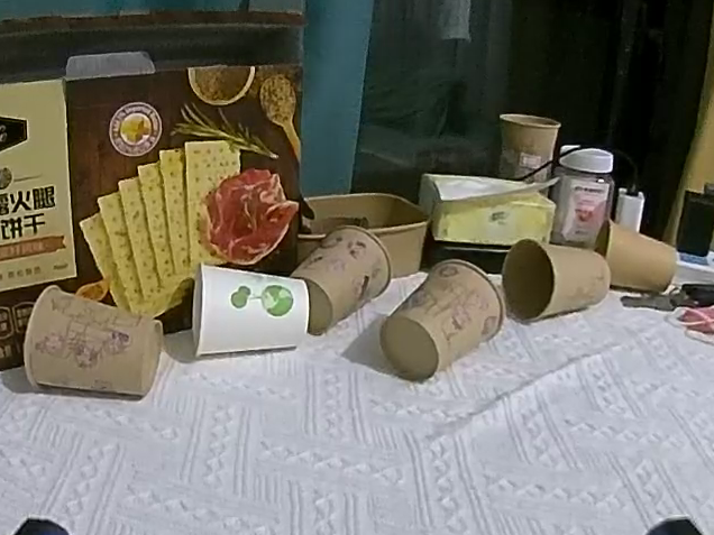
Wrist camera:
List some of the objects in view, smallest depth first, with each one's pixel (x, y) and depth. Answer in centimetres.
brown paper cup: [72, 342], 43.9 cm
white paper cup: [235, 311], 50.5 cm
brown paper cup: [457, 307], 51.1 cm
brown paper cup: [350, 267], 57.7 cm
brown paper cup: [540, 279], 61.8 cm
brown paper cup: [635, 260], 66.4 cm
yellow tissue pack: [467, 209], 67.9 cm
white plastic bottle: [584, 187], 78.3 cm
brown paper cup: [528, 141], 78.6 cm

